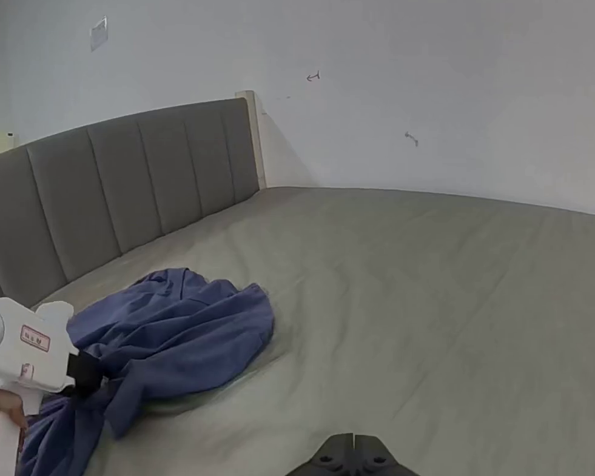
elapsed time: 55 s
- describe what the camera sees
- A white gripper with a dark tip holds a crumpled blue garment on a bed with a gray-green sheet, with a padded gray headboard and a pale wall behind it.
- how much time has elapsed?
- 55 s have elapsed.
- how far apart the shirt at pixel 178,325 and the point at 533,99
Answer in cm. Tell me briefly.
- roughly 102.0 cm
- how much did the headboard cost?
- can't tell from the photo
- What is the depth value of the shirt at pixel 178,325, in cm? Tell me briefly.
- Maybe 44.6 cm.
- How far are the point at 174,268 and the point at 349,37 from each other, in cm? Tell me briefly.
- About 87.7 cm.
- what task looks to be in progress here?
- handling a piece of clothing on a bed
